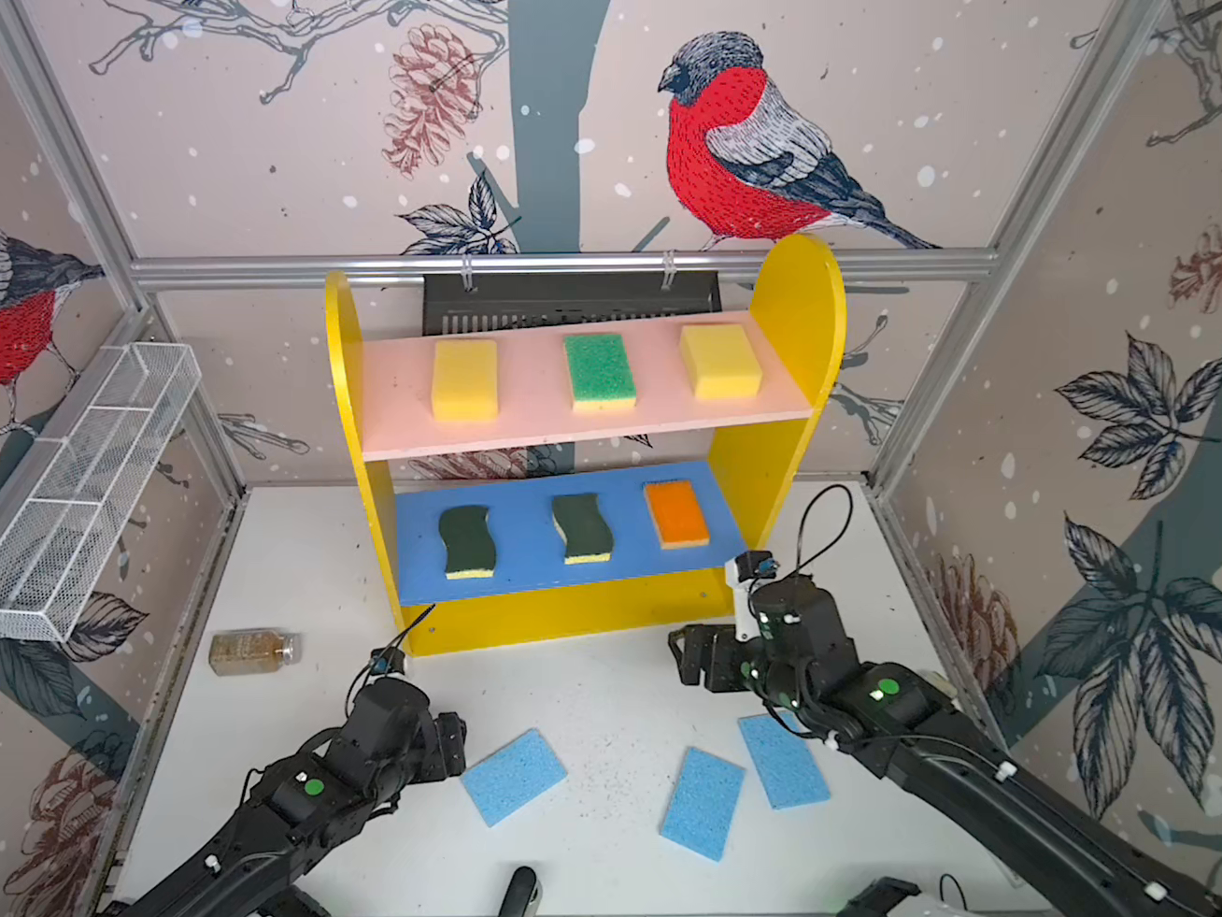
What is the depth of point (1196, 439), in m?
0.66
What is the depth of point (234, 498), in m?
1.26
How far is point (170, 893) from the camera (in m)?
0.48
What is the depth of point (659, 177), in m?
0.89
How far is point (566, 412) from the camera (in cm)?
73.8
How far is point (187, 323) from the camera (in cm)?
102.2
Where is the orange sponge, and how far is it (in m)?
(679, 522), 0.967 m
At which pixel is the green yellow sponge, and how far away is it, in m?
(601, 381), 0.739 m
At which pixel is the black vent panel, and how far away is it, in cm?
(453, 305), 95.6 cm
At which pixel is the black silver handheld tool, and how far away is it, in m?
(518, 910), 0.743 m
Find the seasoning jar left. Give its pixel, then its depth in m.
(244, 651), 0.961 m
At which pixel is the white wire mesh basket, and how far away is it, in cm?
(34, 584), 70.8 cm
